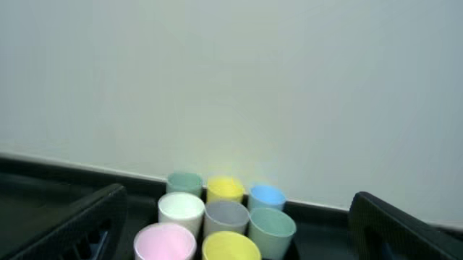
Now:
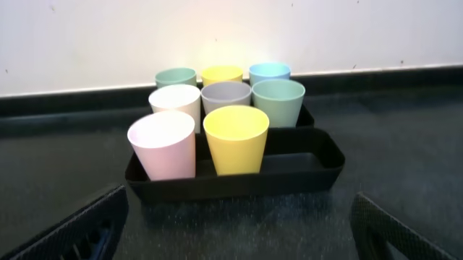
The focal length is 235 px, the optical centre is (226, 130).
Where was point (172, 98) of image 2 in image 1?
[178, 206]
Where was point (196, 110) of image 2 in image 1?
[197, 223]
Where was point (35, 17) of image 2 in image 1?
[85, 105]
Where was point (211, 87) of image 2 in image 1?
[214, 204]
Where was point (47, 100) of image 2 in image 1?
[61, 169]
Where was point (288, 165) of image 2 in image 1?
out of view
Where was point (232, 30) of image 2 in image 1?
[243, 153]
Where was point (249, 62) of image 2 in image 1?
[252, 181]
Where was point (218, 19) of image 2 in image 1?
[233, 142]
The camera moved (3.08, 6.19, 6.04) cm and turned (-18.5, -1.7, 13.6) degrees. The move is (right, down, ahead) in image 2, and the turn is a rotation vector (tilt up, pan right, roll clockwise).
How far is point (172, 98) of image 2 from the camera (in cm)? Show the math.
Same point in image 1: (178, 206)
Lens distortion: small
With the camera's turn undone = (178, 206) rotated by (18.5, 1.7, -13.6) degrees = (197, 136)
Parallax in y = 136 - 98 = 38 px
Pixels from centre = 136 - 130 = 6 px
Depth = (focal length * move down - pixels from centre * move ahead) / parallax = (235 * 6.19 - 6 * 6.04) / 38 = (1454.65 - 36.24) / 38 = 1418.41 / 38 = 37.3 cm
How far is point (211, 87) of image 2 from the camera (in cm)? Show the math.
Same point in image 1: (214, 204)
Lens distortion: small
With the camera's turn undone = (214, 204) rotated by (18.5, 1.7, -13.6) degrees = (230, 126)
Parallax in y = 126 - 87 = 39 px
Pixels from centre = 126 - 130 = -4 px
Depth = (focal length * move down - pixels from centre * move ahead) / parallax = (235 * 6.19 - (-4) * 6.04) / 39 = (1454.65 - (-24.16)) / 39 = 1478.81 / 39 = 37.9 cm
